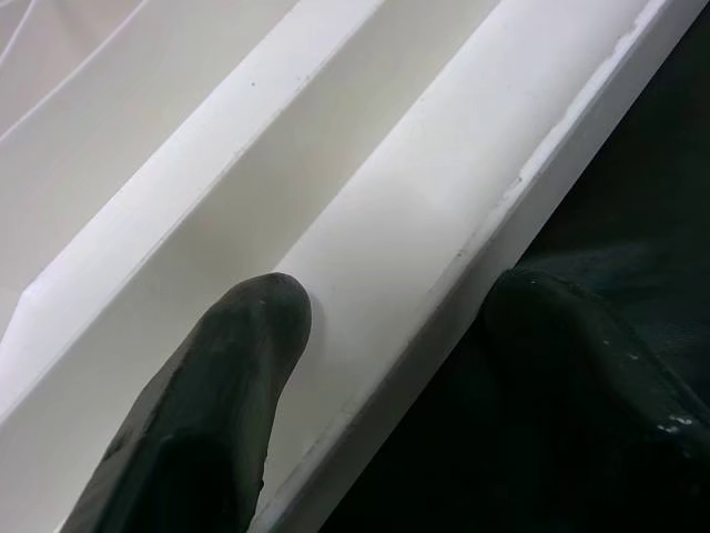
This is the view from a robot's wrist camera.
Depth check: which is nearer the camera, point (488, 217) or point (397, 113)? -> Point (488, 217)
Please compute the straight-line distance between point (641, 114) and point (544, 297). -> 55 millimeters
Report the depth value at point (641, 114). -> 102 millimeters
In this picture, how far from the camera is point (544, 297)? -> 80 millimeters
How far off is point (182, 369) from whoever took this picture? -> 61 millimeters
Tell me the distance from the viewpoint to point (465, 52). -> 150 millimeters
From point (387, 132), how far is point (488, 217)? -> 72 millimeters
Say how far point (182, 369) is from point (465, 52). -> 137 millimeters
